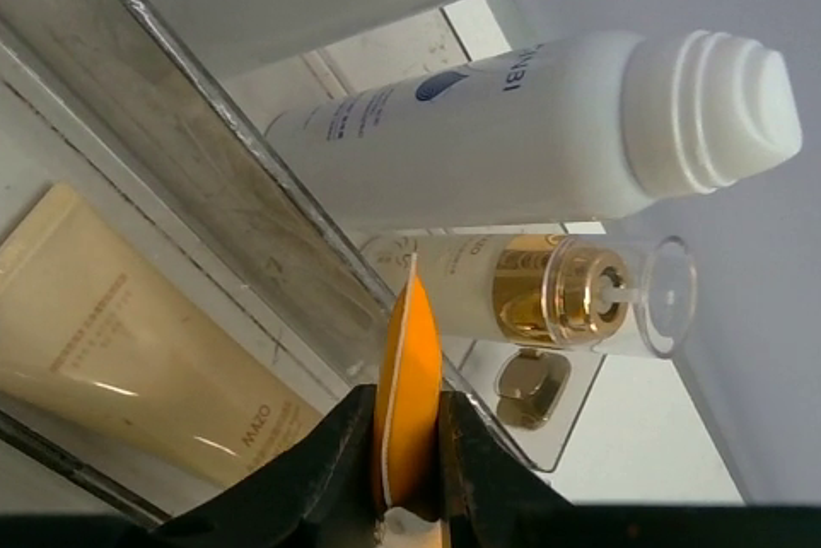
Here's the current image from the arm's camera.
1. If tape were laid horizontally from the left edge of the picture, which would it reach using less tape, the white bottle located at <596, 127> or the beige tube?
The beige tube
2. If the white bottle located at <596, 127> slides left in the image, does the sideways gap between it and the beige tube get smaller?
Yes
